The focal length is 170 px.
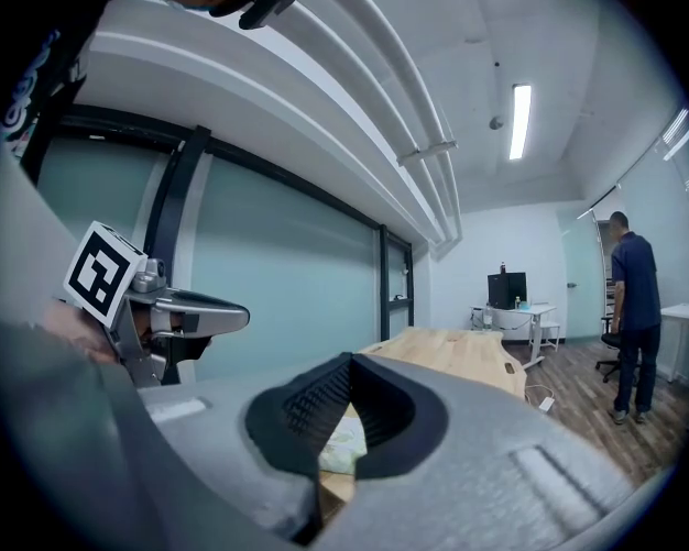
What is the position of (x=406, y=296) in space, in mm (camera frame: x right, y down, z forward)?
(904, 308, 2327)

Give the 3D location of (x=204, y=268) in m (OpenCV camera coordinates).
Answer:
(-0.612, -0.025, 0.605)

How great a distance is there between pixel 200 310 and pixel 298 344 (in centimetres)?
93.0

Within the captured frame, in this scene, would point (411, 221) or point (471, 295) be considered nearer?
point (411, 221)

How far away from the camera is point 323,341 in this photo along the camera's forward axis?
3.654 ft

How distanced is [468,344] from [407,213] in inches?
52.51

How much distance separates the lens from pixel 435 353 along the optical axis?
0.765 m

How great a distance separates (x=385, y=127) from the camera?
733 millimetres

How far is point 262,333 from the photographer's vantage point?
79.9cm

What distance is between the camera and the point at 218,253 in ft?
2.142

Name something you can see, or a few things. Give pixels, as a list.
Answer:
- white desk (521, 312)
- monitor (506, 289)

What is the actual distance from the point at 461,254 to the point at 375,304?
2184 millimetres

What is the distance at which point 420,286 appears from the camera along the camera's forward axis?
2.267 metres

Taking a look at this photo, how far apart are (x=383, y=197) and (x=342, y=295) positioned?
0.820 meters

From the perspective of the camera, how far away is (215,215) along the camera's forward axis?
63.5cm

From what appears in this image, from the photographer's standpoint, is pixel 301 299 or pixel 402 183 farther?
pixel 402 183

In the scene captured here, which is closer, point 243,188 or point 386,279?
point 243,188

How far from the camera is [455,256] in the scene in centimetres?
273.0
